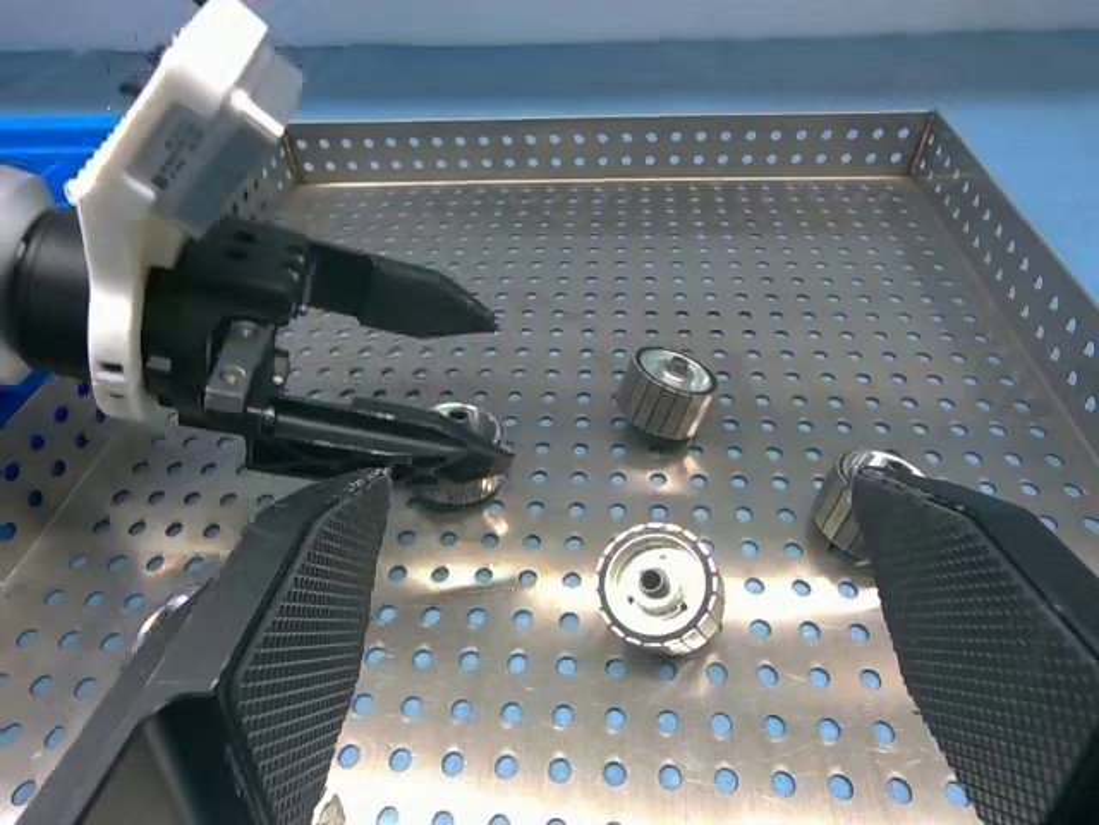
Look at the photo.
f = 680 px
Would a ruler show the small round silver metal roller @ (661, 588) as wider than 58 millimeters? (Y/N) N.
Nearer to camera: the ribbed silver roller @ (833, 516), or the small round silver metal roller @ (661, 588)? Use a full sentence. For the ribbed silver roller @ (833, 516) versus the small round silver metal roller @ (661, 588), closer to the camera is the small round silver metal roller.
